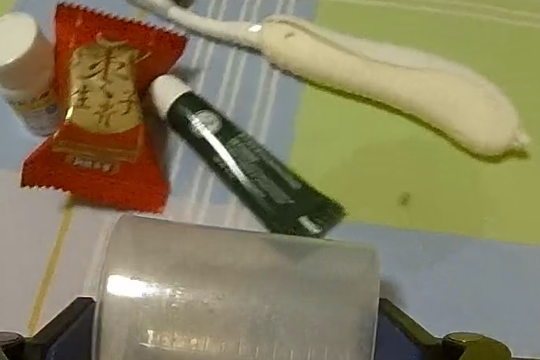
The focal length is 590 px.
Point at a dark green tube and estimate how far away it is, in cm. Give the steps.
Position in the image: (253, 163)
Endpoints: (223, 183), (256, 140)
Apparent span = sqrt((256 - 223)^2 + (183 - 140)^2) = 54 px
True span ≈ 1.8 cm
Depth = focal length * true span / apparent span = 590 * 1.8 / 54 = 19.7 cm
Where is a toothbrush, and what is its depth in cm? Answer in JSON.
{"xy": [336, 61], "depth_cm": 20.8}
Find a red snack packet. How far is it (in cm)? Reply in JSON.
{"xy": [100, 116], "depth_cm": 18.9}
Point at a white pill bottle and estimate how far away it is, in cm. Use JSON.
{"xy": [22, 73], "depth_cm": 19.2}
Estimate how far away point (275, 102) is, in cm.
21.8
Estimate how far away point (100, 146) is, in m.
0.189
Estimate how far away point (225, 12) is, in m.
0.243
